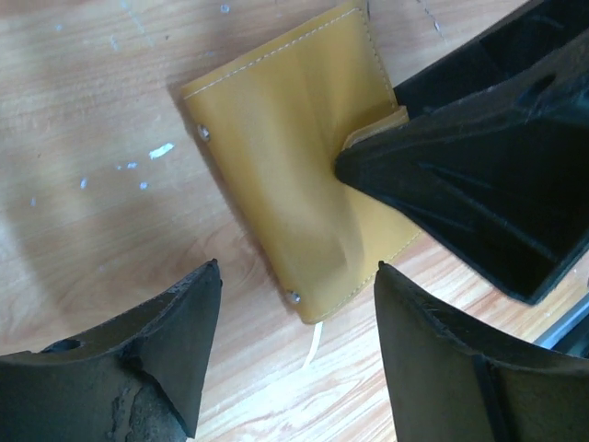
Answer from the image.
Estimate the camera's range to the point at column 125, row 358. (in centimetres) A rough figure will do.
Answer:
7
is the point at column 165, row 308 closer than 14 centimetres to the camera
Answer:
yes
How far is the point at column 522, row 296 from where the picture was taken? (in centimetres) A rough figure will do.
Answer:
12
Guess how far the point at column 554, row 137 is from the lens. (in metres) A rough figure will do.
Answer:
0.09
